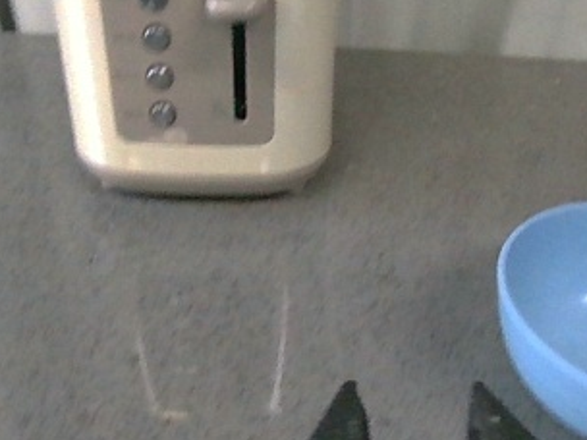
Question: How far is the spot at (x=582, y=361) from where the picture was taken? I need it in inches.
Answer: Approx. 13.3 inches.

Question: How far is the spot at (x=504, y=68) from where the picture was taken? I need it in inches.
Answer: Approx. 25.5 inches.

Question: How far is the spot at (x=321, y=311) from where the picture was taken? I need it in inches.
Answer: Approx. 14.8 inches.

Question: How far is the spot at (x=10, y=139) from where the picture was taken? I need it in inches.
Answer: Approx. 20.6 inches.

